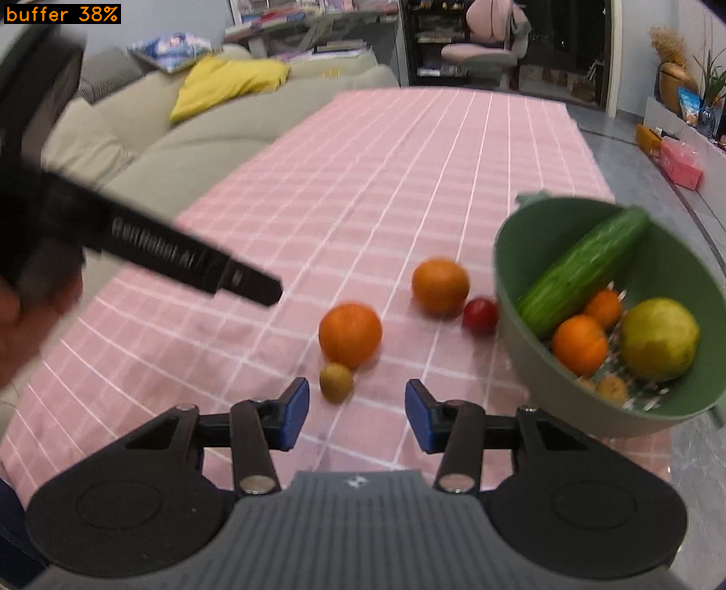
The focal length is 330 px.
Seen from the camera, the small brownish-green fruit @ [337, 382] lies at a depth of 22 cm.
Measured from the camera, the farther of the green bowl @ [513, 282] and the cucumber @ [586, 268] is the green bowl.
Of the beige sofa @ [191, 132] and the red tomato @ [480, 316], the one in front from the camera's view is the red tomato.
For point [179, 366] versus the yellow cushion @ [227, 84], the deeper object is the yellow cushion @ [227, 84].
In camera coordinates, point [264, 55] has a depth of 149 cm.
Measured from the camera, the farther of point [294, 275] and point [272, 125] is point [272, 125].
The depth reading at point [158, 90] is 98 cm.
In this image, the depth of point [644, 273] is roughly 22 cm.
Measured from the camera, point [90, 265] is 43 cm away.
